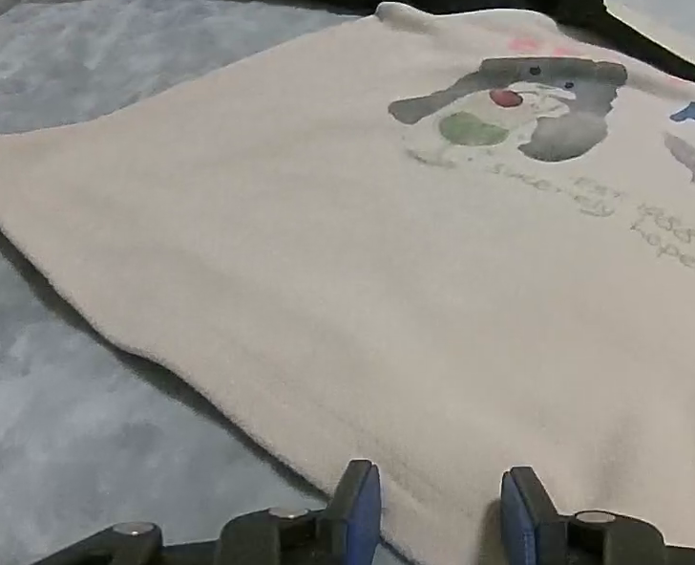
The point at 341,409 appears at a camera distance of 19.5cm.
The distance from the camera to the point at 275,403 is 19.9cm.
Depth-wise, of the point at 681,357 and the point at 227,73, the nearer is the point at 681,357.
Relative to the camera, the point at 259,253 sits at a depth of 25.4cm.
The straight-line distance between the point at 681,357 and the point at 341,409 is 10.7cm.
